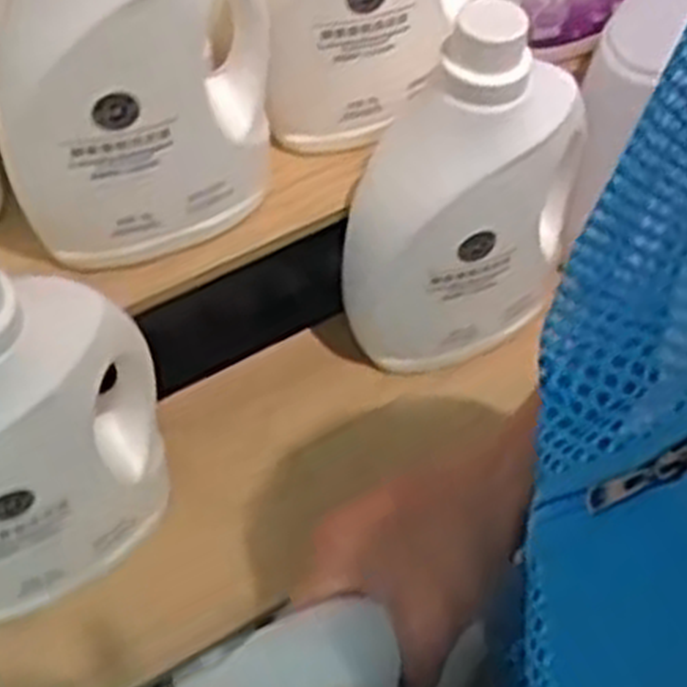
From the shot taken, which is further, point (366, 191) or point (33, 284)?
point (366, 191)

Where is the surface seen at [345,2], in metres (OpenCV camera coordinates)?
(0.002, -0.248, 0.815)

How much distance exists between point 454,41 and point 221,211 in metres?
0.215

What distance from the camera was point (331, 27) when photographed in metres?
0.827

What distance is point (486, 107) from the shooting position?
77.4 cm

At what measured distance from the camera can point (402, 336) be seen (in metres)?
0.896

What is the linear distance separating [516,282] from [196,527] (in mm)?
316

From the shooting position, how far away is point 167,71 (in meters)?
0.726

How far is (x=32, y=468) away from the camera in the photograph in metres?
0.677

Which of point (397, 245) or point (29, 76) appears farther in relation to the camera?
point (397, 245)

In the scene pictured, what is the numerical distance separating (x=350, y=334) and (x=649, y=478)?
627 mm

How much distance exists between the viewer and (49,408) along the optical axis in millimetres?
651

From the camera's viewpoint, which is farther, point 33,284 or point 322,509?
point 322,509

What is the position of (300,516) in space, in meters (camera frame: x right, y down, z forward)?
(-0.034, 0.133, 0.885)

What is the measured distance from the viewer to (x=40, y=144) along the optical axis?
28.94 inches

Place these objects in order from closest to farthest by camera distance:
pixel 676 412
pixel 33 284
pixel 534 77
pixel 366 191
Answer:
pixel 676 412 → pixel 33 284 → pixel 534 77 → pixel 366 191

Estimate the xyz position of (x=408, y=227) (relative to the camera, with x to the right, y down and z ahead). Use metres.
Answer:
(0.047, -0.084, 0.820)

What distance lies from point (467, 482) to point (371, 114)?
1.508 ft

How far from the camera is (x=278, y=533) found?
87.3 centimetres

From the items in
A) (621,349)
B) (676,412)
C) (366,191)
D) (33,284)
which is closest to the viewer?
(676,412)

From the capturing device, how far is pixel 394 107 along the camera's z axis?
35.78 inches

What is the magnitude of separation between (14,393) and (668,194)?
38.7 centimetres

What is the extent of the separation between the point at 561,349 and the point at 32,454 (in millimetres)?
379
